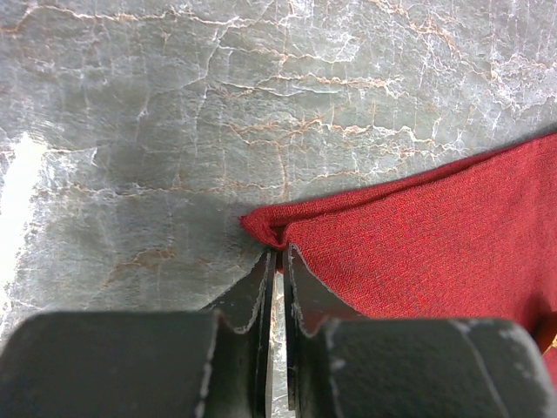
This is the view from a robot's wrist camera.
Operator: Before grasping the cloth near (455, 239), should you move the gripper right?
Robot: yes
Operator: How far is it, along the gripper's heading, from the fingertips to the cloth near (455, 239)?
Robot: 38 mm
